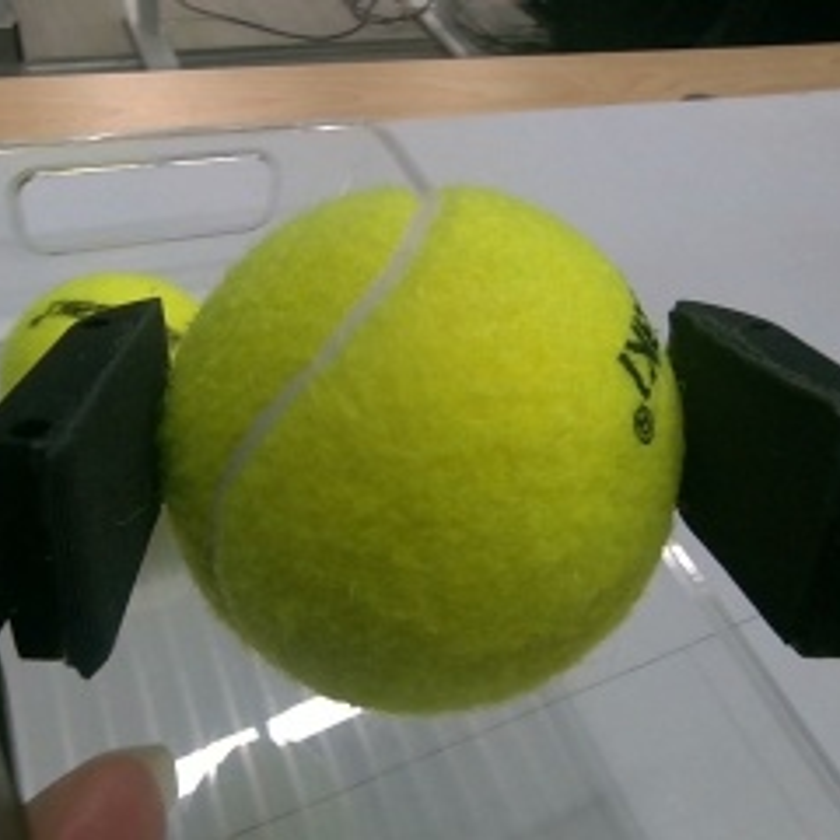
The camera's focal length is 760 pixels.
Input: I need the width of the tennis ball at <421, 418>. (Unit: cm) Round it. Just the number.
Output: 7
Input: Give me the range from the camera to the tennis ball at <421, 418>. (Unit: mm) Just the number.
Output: 81
